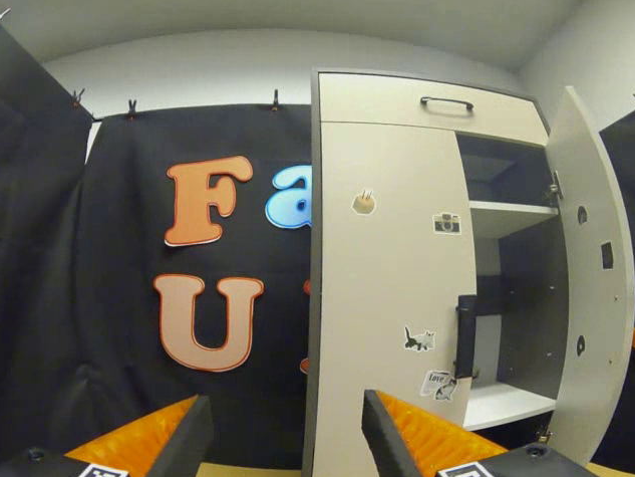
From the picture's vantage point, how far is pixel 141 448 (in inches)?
3.14

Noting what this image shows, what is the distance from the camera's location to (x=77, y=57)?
5.680 feet

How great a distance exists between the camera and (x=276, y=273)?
2.963ft

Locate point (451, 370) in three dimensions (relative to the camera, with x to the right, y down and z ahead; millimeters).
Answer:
(225, 237, 450)

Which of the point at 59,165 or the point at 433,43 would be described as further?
the point at 433,43

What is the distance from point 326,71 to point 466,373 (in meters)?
0.692

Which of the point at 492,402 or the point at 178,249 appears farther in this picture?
the point at 178,249

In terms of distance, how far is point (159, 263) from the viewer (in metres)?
0.866

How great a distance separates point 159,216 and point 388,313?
0.765 meters

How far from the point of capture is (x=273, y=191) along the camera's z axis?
97.2cm

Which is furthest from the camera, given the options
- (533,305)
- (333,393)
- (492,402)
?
(533,305)

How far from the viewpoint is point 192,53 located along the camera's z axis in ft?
5.985

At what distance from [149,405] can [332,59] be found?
2.399 m

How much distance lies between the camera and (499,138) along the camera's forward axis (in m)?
0.578

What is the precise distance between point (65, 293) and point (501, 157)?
3.963 feet

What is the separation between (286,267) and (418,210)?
0.496 m

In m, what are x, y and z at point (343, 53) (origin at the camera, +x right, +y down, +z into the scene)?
(0.225, -1.496, 1.944)

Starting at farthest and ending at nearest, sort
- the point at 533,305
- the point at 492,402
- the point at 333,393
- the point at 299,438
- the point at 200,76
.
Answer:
the point at 200,76 → the point at 299,438 → the point at 533,305 → the point at 492,402 → the point at 333,393

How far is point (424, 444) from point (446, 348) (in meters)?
0.421

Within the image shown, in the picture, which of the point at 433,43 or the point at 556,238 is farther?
the point at 433,43

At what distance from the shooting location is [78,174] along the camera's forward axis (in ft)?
2.664

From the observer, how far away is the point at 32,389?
451 millimetres

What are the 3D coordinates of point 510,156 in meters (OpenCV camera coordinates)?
(0.466, -0.224, 0.648)
